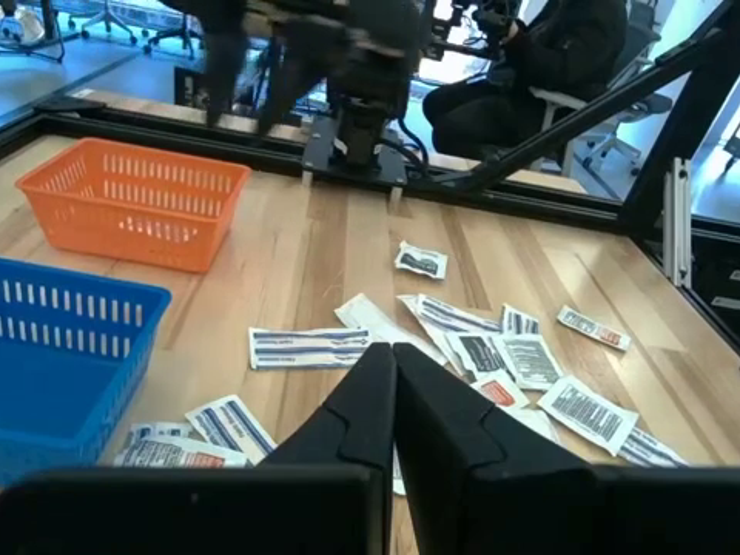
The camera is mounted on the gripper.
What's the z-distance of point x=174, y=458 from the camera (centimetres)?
26.0
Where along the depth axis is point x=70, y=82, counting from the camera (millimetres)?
3086
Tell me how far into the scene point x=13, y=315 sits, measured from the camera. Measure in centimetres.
29.1
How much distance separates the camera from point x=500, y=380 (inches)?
14.4
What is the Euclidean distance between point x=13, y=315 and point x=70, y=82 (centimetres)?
350.3
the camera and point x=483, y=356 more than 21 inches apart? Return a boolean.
false
